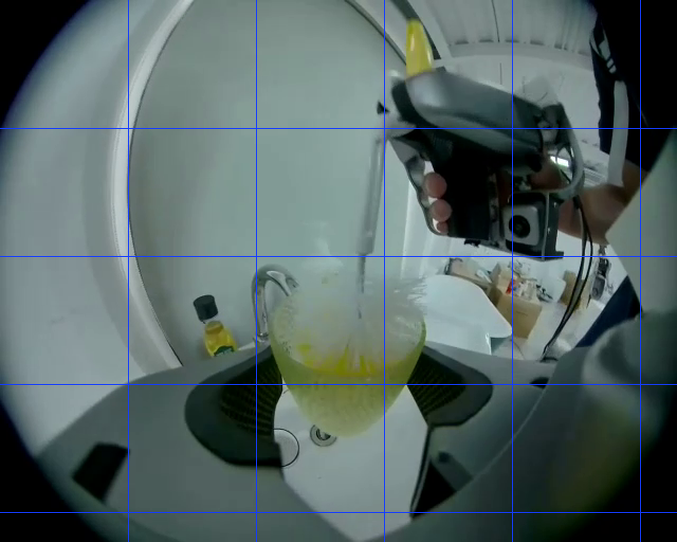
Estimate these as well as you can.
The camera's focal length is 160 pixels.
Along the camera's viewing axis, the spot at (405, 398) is 35cm out.
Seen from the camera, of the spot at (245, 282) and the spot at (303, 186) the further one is the spot at (303, 186).
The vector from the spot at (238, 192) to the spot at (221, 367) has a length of 36cm.
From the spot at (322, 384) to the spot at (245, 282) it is 36cm.
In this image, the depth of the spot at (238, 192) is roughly 30cm.
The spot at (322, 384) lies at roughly 7cm from the camera.
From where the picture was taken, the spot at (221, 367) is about 7cm away.
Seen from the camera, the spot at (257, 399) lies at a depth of 8cm.
